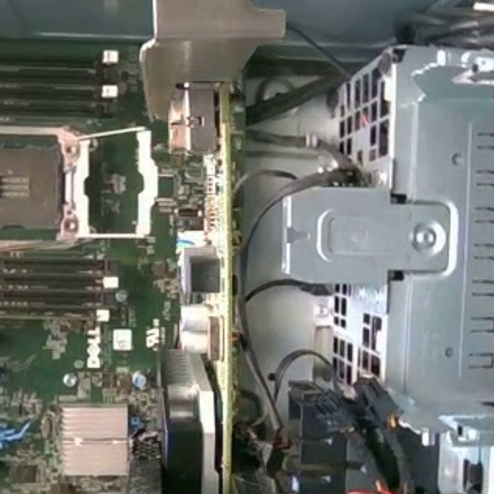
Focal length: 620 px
Query: Assess: is the dull grey metal bracket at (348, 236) too wide for a finger spread of 8 centimeters? Write 1 for yes and 0 for no.
Result: 0
Query: With the wrist camera held in place, toward which side should the dull grey metal bracket be moved to centre it horizontally in the image?
Result: left
